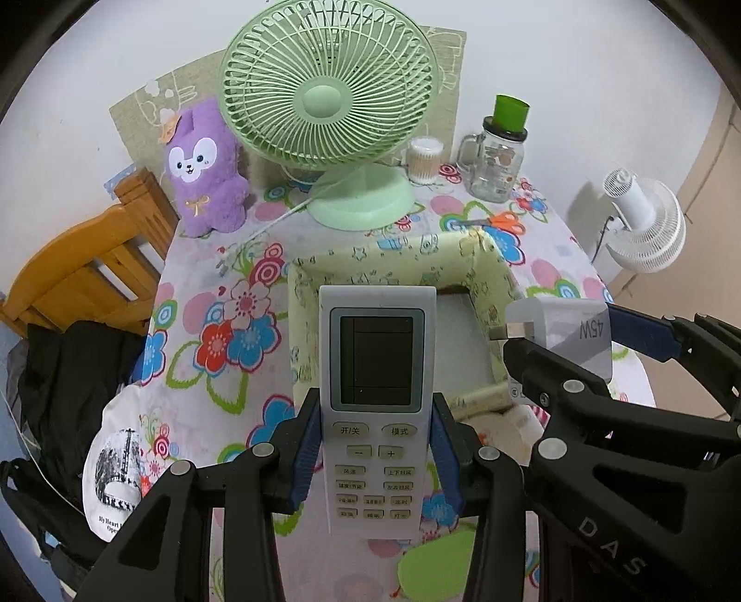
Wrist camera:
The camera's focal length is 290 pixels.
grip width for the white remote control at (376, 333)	4.2cm.
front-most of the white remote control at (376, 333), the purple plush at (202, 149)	The white remote control.
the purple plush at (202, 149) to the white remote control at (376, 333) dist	41.3cm.
